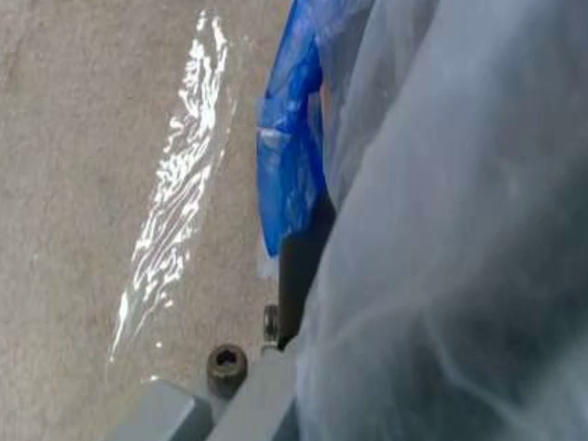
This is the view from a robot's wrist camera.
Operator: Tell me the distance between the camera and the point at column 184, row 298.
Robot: 348 mm.
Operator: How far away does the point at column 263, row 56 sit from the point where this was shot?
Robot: 353 mm.
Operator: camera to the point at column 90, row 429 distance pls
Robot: 336 mm.
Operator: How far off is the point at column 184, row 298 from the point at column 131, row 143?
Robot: 96 mm.
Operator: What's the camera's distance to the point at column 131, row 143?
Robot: 337 mm.
